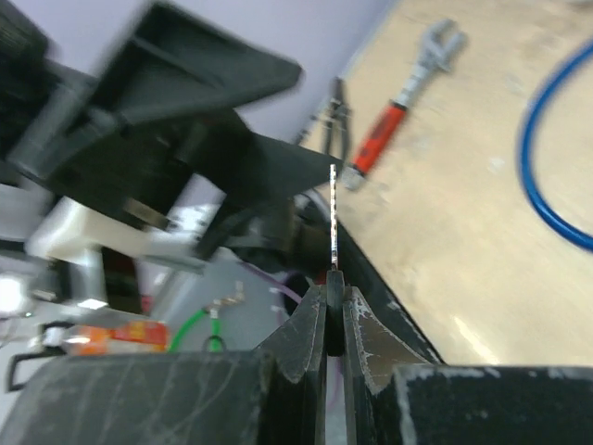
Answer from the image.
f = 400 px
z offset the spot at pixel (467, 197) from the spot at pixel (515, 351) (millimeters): 85
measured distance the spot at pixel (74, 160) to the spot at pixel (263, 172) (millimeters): 125
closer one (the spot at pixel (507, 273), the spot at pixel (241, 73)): spot at pixel (241, 73)
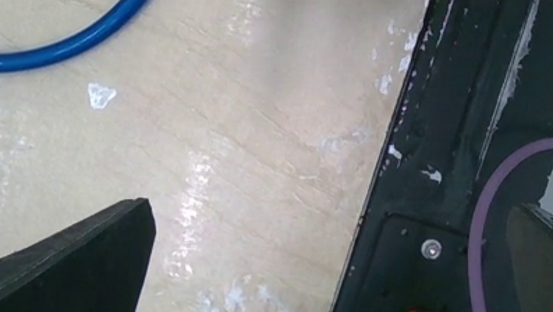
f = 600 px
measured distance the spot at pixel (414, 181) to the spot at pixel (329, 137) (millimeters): 63
